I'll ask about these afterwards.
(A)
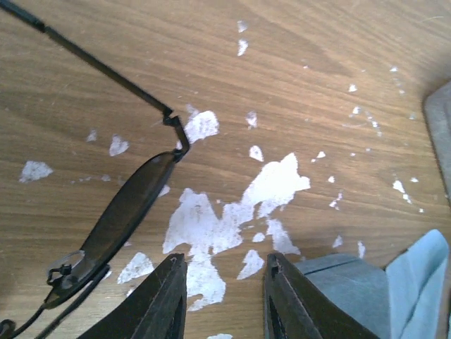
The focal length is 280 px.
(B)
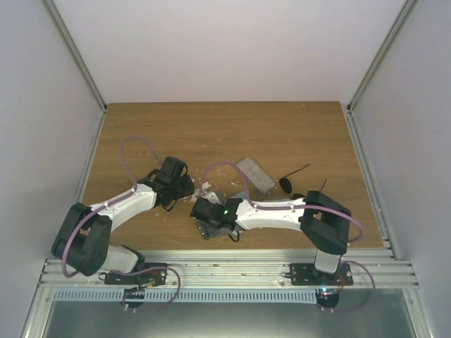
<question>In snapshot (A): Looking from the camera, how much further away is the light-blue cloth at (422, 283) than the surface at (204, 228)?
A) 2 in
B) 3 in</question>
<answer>B)</answer>
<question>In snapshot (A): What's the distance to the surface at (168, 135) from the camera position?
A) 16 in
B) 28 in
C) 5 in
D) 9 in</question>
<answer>C)</answer>
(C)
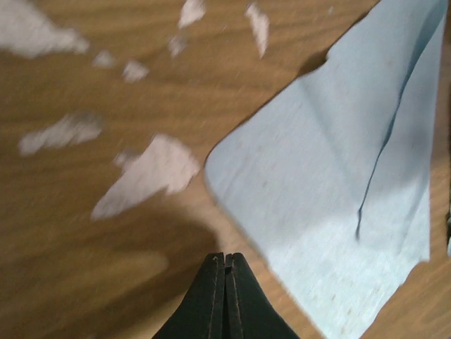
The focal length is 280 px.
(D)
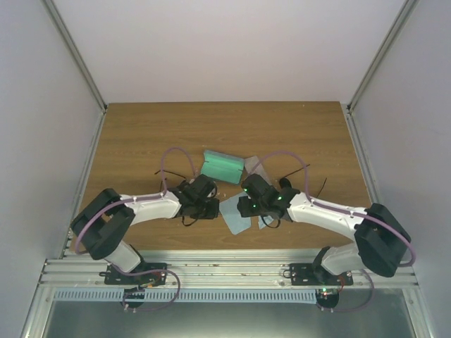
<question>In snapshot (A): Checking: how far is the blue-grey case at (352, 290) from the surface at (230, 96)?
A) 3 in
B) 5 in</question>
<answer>B)</answer>
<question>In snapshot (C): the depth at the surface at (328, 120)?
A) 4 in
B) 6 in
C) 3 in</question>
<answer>A)</answer>
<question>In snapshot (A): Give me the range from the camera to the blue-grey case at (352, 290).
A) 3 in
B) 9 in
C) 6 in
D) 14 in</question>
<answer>C)</answer>
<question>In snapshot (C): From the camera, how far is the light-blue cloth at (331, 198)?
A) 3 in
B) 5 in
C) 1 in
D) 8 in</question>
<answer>B)</answer>
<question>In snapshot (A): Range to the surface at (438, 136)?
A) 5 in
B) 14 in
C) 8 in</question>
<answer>C)</answer>
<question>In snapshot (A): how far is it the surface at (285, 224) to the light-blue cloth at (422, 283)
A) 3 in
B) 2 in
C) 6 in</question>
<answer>C)</answer>
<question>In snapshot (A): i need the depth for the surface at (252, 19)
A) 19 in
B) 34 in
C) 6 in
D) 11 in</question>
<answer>C)</answer>
